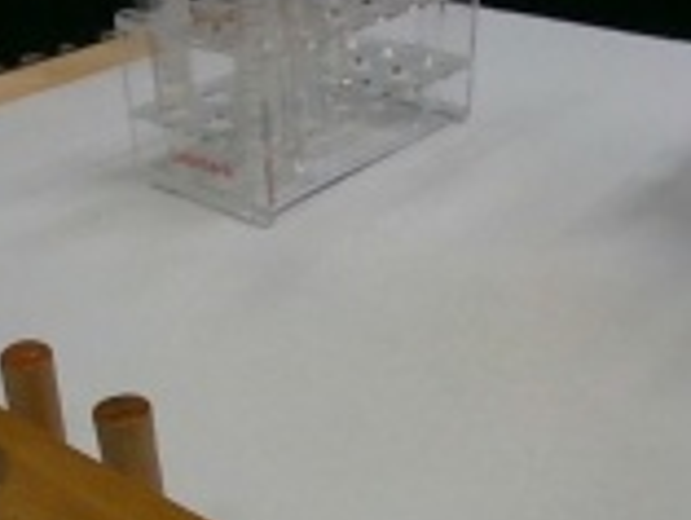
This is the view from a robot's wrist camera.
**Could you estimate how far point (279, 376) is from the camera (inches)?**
11.9

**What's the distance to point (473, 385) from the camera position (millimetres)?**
297

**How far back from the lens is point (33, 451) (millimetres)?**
138

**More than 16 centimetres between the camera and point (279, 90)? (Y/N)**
Y

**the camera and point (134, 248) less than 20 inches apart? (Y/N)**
Y

